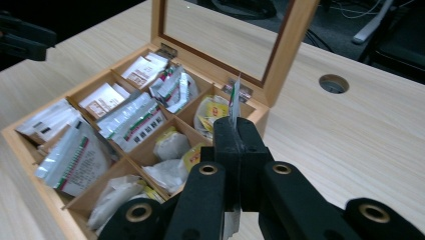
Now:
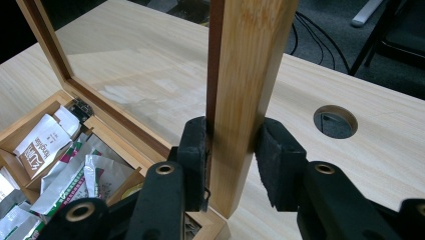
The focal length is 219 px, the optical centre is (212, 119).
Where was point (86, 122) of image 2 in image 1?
[172, 60]
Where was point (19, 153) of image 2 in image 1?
[124, 77]
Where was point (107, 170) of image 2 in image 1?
[191, 84]
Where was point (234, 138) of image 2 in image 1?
[284, 45]
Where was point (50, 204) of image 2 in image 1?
[165, 92]
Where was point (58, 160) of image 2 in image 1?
[158, 78]
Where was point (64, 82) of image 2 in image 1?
[158, 36]
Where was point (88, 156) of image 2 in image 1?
[182, 73]
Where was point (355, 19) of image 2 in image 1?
[356, 37]
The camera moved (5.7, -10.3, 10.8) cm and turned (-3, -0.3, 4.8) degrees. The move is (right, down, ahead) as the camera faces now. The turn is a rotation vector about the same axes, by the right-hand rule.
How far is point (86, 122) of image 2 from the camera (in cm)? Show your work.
Match in image 1: (172, 60)
Lens distortion: small
With the camera's turn undone = (172, 60) rotated by (3, 0.3, -4.8) degrees = (167, 51)
Parallax in x = 167 - 86 = 81 px
Pixels from centre = 167 - 212 = -45 px
Depth = (focal length * move right - pixels from centre * move ahead) / parallax = (219 * 5.7 - (-45) * 10.8) / 81 = (1248.3 - (-486)) / 81 = 1734.3 / 81 = 21.4 cm
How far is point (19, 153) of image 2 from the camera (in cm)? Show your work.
Match in image 1: (124, 77)
Lens distortion: small
With the camera's turn undone = (124, 77) rotated by (3, 0.3, -4.8) degrees = (121, 73)
Parallax in x = 121 - 19 = 102 px
Pixels from centre = 121 - 212 = -91 px
Depth = (focal length * move right - pixels from centre * move ahead) / parallax = (219 * 5.7 - (-91) * 10.8) / 102 = (1248.3 - (-982.8)) / 102 = 2231.1 / 102 = 21.9 cm
